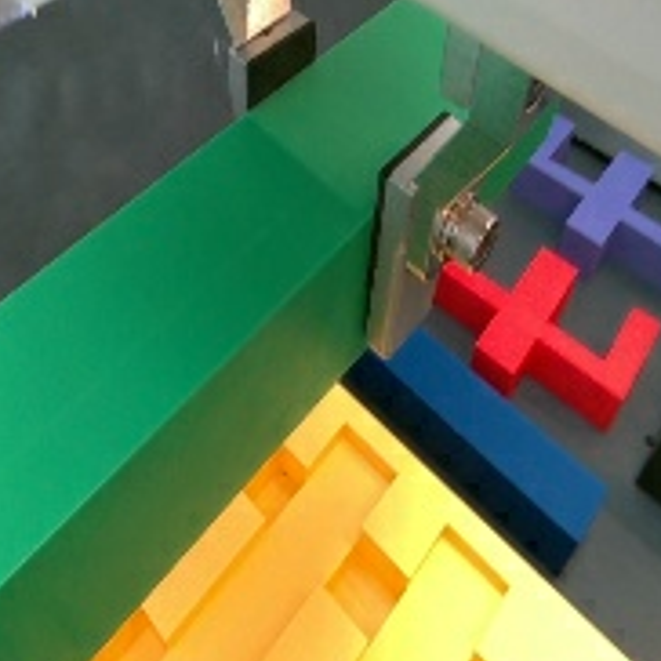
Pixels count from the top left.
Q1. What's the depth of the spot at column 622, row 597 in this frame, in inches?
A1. The spot at column 622, row 597 is at a depth of 13.6 in.

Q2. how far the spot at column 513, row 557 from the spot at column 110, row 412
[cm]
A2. The actual distance between the spot at column 513, row 557 and the spot at column 110, row 412 is close to 26.1 cm.

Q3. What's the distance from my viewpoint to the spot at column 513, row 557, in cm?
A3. From the viewpoint of this photo, the spot at column 513, row 557 is 30.0 cm away.

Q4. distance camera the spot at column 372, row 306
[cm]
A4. The spot at column 372, row 306 has a depth from the camera of 12.8 cm.

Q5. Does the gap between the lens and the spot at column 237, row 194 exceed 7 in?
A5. no

